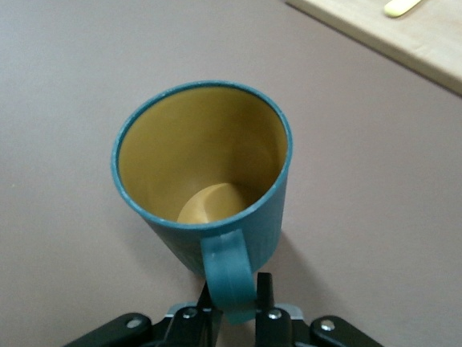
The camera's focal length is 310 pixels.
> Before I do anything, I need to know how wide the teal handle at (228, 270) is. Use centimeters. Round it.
2 cm
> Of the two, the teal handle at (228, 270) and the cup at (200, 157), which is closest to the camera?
the teal handle
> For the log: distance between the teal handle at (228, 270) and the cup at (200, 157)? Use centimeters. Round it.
10 cm
